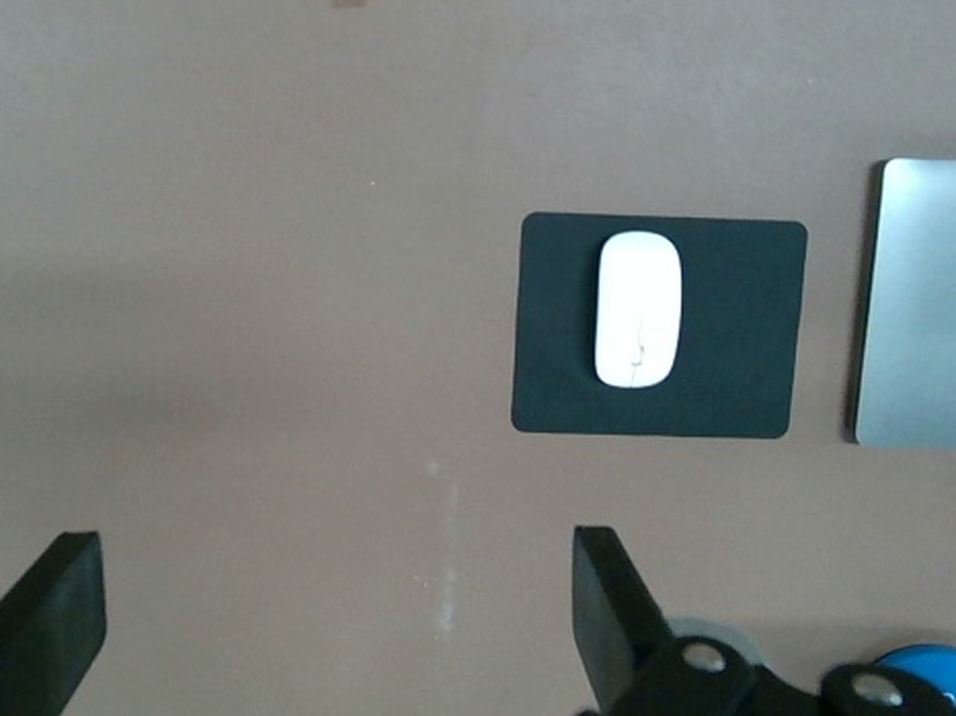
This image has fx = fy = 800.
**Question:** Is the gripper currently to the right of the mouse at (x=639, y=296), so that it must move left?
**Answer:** No

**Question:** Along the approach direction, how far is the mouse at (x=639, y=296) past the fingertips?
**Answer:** 0.391 meters along the approach axis.

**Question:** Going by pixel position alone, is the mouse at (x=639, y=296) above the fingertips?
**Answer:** Yes.

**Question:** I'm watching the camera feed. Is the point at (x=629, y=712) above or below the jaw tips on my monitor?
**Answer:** The point at (x=629, y=712) appears below the jaw tips in the photo.

